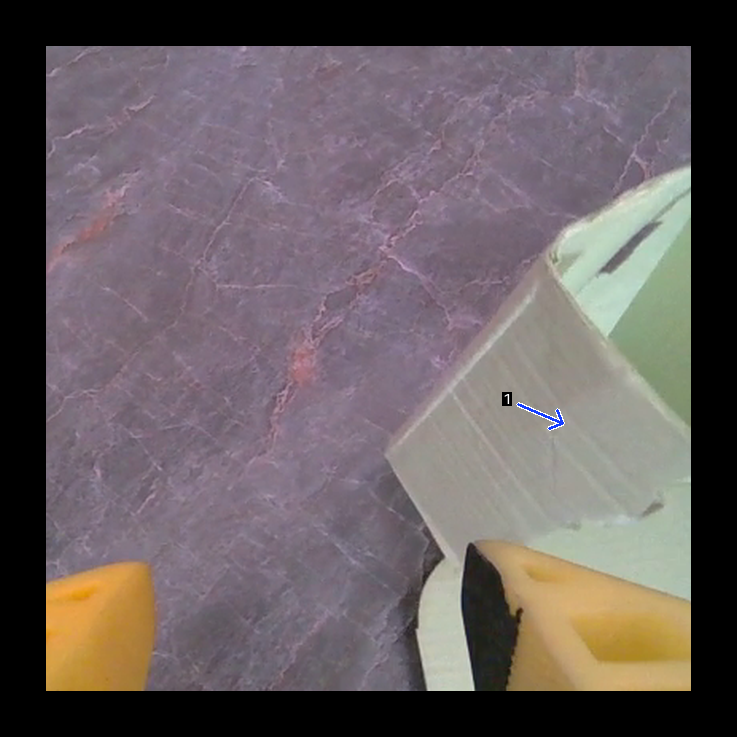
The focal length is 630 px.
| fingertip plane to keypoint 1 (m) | 0.031 |
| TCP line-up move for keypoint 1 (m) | 0.048 to the right; 0.007 up |
